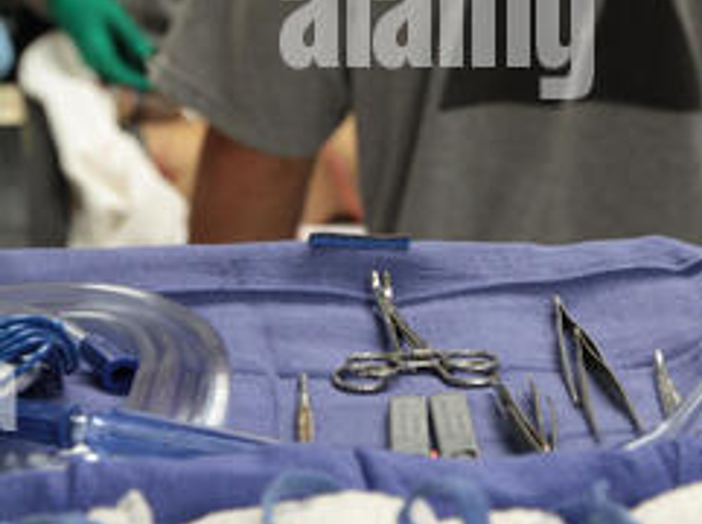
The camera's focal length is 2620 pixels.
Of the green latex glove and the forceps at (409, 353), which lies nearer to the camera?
the forceps
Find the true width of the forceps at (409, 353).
9 centimetres
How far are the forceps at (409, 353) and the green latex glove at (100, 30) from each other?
146 centimetres
